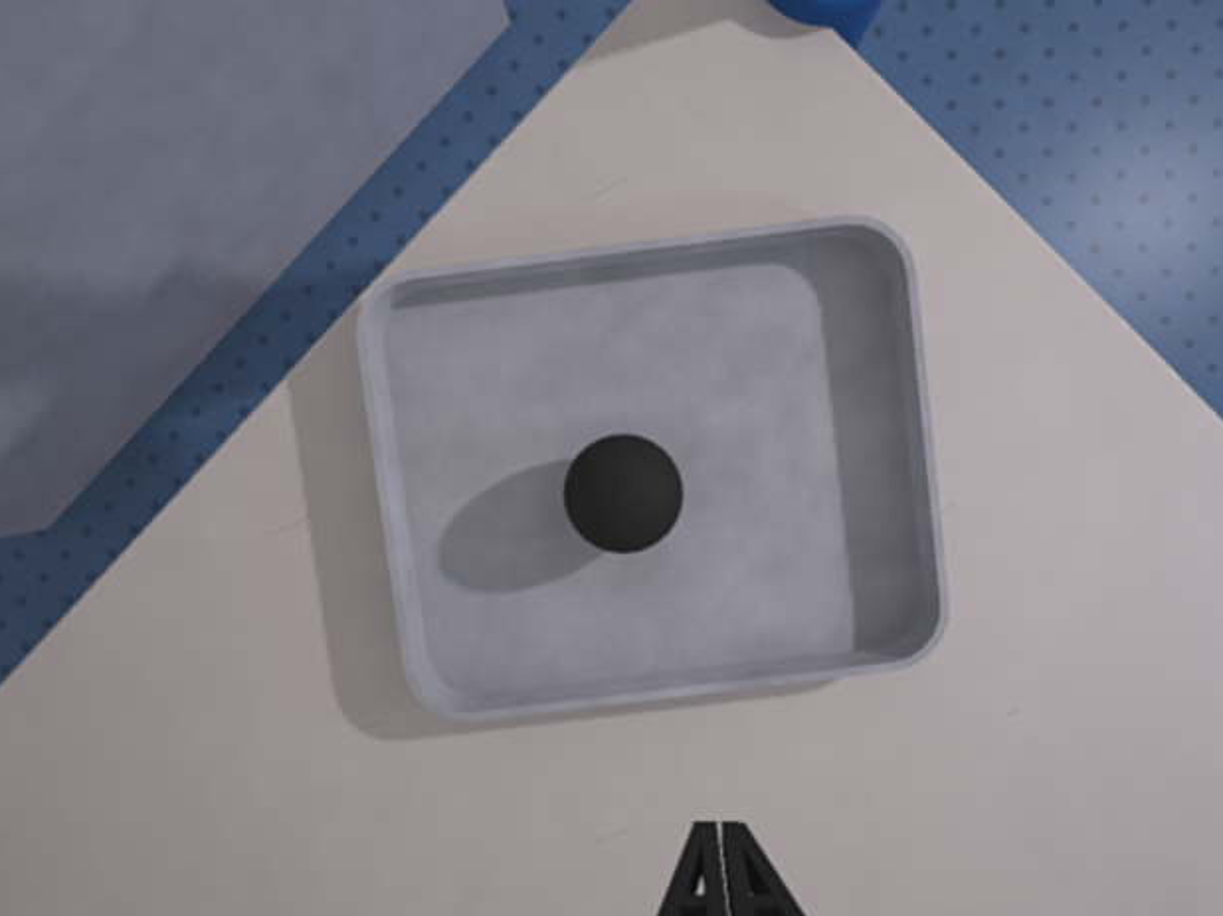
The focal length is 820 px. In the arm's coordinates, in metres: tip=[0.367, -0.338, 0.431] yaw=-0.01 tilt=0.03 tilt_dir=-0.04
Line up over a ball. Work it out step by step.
Ball: at (622, 493)
Spot straight below the gripper: (668, 537)
Gap right in the picture ≈ -0.025 m
Gap up in the picture ≈ 0.033 m
Picture right, in the arm's axes = (cos(yaw), sin(yaw)) = (cos(-0.01), sin(-0.01)) = (1.000, -0.010)
Picture up, in the arm's axes = (-sin(yaw), cos(yaw)) = (0.010, 1.000)
Move = gap right × picture right + gap up × picture up = -0.025 × (1.000, -0.010) + 0.033 × (0.010, 1.000) = (-0.025, 0.033) m
Target = tip + move = (0.367, -0.338) + (-0.025, 0.033) = (0.342, -0.305) m
Distance to move = √((-0.025)² + 0.033²) = 0.041 m
Already lined up (within 0.02 m)? 0.041 ≥ 0.02, so no
